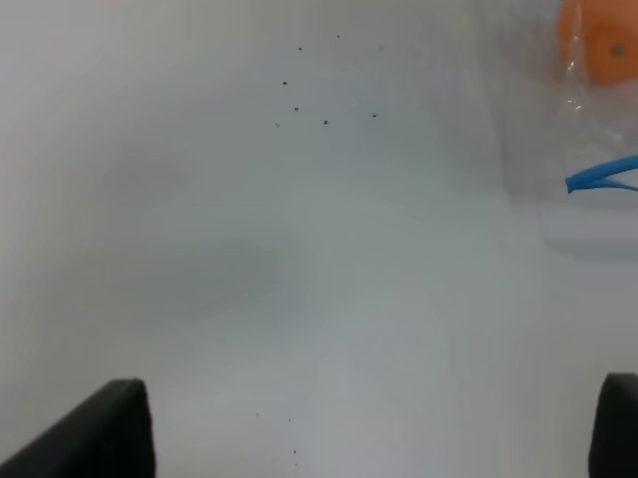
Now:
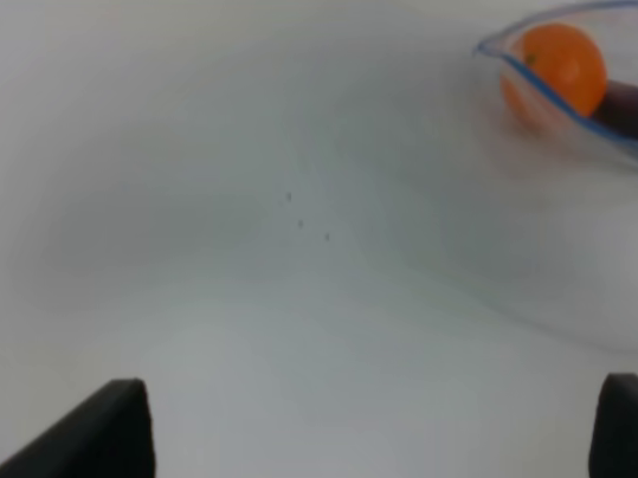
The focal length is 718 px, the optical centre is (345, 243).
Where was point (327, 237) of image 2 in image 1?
[325, 132]
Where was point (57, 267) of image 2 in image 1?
[29, 160]
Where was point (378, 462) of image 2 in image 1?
[378, 360]
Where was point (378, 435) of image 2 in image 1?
[378, 334]
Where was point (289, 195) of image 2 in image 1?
[284, 90]
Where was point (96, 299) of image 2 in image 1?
[71, 192]
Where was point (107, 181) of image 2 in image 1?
[86, 74]
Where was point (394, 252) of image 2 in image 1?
[399, 148]
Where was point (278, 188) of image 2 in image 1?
[273, 83]
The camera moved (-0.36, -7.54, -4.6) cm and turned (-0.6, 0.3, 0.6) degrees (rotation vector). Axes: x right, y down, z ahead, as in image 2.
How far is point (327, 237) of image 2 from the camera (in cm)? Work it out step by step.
Match in image 1: (325, 132)
Lens distortion: small
Corrected for the turn = (325, 132) rotated by (0.6, -0.3, -0.6) degrees = (320, 125)
Parallax in y = 125 - 237 = -112 px
Pixels from centre = 125 - 243 = -118 px
Depth = (focal length · move down - pixels from centre · move ahead) / parallax = (718 · (-7.54) - (-118) · (-4.6)) / (-112) = (-5413.72 - 542.8) / (-112) = -5956.52 / (-112) = 53.2 cm
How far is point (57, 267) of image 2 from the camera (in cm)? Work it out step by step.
Match in image 1: (29, 160)
Lens distortion: small
Corrected for the turn = (29, 160) rotated by (0.6, -0.3, -0.6) degrees = (23, 156)
Parallax in y = 156 - 267 = -111 px
Pixels from centre = 156 - 243 = -87 px
Depth = (focal length · move down - pixels from centre · move ahead) / parallax = (718 · (-7.54) - (-87) · (-4.6)) / (-111) = (-5413.72 - 400.2) / (-111) = -5813.92 / (-111) = 52.4 cm
